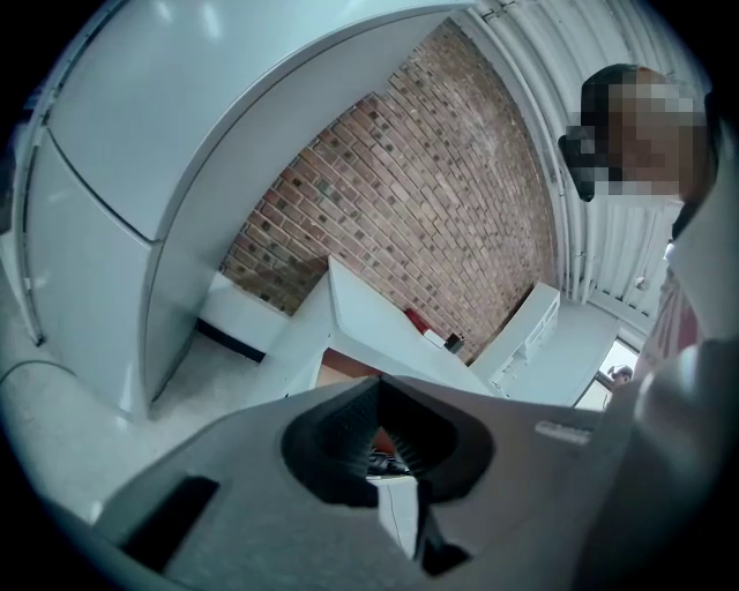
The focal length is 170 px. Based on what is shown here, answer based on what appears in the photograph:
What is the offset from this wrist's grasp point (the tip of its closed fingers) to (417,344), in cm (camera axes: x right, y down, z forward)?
(15.2, 14.5, 52.4)

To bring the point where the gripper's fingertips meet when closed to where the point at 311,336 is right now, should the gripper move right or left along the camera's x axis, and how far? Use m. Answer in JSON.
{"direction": "left", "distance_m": 0.182}

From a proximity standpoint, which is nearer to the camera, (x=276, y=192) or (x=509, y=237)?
(x=276, y=192)

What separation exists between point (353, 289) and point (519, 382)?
99.20 inches

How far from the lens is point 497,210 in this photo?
1.029 metres

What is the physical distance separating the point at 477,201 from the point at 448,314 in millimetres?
824

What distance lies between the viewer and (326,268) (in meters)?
0.845

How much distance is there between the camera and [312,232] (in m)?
0.757

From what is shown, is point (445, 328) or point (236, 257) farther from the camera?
point (445, 328)

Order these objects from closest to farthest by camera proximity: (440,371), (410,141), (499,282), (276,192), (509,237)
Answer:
(440,371), (276,192), (410,141), (509,237), (499,282)

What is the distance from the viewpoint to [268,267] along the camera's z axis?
750 millimetres

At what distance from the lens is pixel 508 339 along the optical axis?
1.462m

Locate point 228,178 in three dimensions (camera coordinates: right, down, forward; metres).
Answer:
(-0.291, -0.226, 0.247)

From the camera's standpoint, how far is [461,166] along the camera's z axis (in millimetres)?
829

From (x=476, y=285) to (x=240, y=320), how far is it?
1562mm

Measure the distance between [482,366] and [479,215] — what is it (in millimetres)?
1420

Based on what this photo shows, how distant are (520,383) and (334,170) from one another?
2891 mm

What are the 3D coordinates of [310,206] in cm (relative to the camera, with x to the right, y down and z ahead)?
(-29.0, -38.5, 70.6)

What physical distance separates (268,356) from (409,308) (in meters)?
0.864

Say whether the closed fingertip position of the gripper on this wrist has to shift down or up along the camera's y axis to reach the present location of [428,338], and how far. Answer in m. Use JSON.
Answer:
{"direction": "down", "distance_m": 0.191}

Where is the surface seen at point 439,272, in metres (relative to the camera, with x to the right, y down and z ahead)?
(0.413, -0.124, 1.081)

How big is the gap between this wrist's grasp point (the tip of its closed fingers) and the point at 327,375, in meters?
0.446

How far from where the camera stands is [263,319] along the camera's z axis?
0.800 metres

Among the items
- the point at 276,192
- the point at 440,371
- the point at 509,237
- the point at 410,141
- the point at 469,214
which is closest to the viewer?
the point at 440,371

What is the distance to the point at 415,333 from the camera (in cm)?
79.6

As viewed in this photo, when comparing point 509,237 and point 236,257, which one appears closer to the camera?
point 236,257

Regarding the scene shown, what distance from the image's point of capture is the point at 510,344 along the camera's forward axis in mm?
1425
